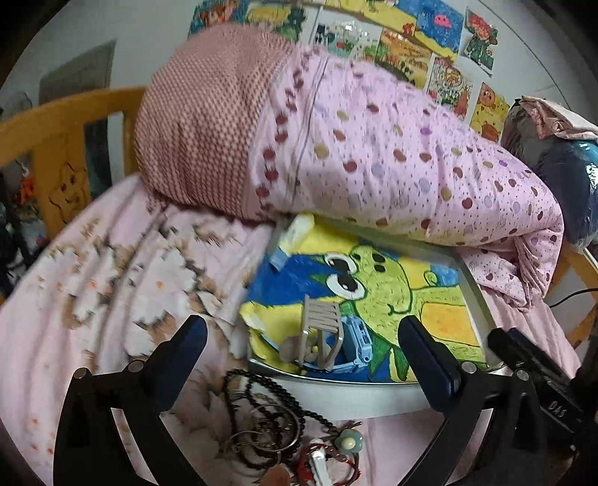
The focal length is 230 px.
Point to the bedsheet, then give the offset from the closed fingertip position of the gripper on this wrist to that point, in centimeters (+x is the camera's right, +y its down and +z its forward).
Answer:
(112, 284), offset (-20.6, 0.1, 5.8)

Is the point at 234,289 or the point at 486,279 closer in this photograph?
the point at 234,289

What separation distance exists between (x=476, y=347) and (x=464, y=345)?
0.028 meters

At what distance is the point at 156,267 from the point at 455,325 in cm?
42.7

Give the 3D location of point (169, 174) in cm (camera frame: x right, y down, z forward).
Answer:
(-19.5, -11.6, 28.9)

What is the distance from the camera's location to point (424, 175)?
265mm

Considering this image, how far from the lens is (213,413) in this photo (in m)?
0.147

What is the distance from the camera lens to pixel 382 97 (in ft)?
0.933

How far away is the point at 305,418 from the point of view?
164 millimetres

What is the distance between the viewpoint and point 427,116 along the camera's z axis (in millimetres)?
287

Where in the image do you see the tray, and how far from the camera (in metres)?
(473,295), 0.310 metres

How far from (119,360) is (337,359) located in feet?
0.678

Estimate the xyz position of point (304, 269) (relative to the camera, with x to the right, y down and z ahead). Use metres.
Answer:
(0.006, 0.023, 0.310)

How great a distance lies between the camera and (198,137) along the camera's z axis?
260 millimetres

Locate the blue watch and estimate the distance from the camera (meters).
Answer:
[357,342], 0.194 meters

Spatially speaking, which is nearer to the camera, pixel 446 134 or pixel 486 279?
pixel 446 134

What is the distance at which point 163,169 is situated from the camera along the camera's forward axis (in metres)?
0.282

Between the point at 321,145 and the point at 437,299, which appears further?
the point at 437,299

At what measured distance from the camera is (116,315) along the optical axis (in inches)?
6.63

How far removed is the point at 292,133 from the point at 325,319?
21.8 cm
